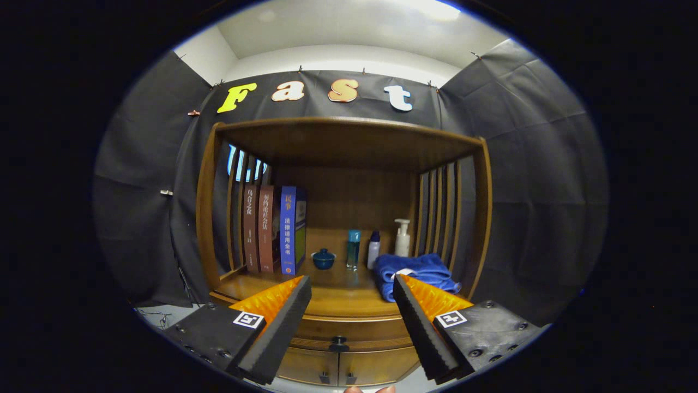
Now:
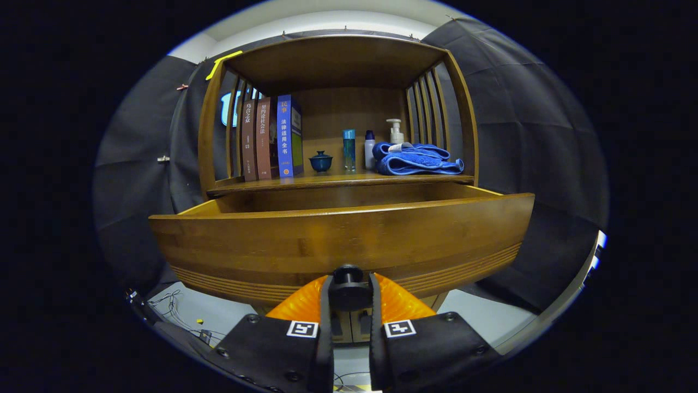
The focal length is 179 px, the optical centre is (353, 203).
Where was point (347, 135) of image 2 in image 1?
[352, 238]
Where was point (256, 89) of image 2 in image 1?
[260, 161]
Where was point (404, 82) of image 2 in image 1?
[420, 168]
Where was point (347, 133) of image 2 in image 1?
[352, 235]
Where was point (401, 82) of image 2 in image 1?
[416, 168]
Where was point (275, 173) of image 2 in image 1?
[277, 268]
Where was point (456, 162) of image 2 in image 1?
[454, 286]
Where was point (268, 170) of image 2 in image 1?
[270, 265]
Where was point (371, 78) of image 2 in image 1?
[384, 164]
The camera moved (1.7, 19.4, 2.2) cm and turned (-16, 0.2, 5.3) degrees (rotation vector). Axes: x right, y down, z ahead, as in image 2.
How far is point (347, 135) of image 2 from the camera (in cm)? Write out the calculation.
In image 1: (352, 238)
Lens distortion: too large to triangulate
Estimated depth ≈ 49.3 cm
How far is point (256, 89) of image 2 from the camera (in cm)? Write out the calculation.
In image 1: (260, 161)
Lens distortion: too large to triangulate
Estimated depth ≈ 41.6 cm
